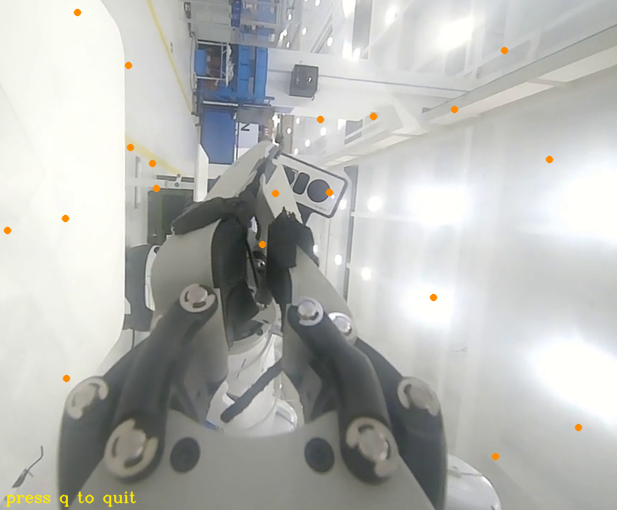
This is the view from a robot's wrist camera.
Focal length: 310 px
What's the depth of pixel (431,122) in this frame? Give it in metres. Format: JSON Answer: {"result_m": 5.2}
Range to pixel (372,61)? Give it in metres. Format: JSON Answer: {"result_m": 5.4}
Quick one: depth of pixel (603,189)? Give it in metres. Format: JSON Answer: {"result_m": 3.7}
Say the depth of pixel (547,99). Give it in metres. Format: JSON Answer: {"result_m": 4.1}
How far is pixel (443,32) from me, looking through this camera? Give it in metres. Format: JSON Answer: {"result_m": 4.8}
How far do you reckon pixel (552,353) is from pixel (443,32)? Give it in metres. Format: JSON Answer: {"result_m": 4.5}
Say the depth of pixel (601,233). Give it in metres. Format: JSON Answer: {"result_m": 3.7}
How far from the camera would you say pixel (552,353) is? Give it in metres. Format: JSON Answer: {"result_m": 3.9}
